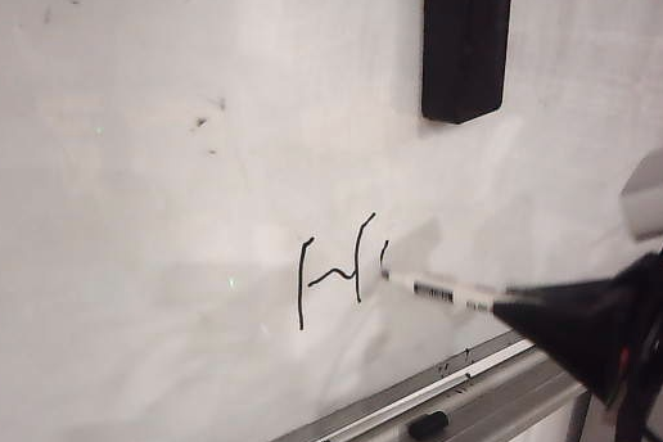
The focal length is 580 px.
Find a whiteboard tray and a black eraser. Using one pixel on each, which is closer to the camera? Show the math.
Whiteboard tray: pixel (482, 414), depth ≈ 50.7 cm
Black eraser: pixel (465, 48), depth ≈ 34.7 cm
Comparison: 34.7 < 50.7
Closer: black eraser
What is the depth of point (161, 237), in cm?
29.9
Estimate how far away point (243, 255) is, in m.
0.336
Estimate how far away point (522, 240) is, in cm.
52.0
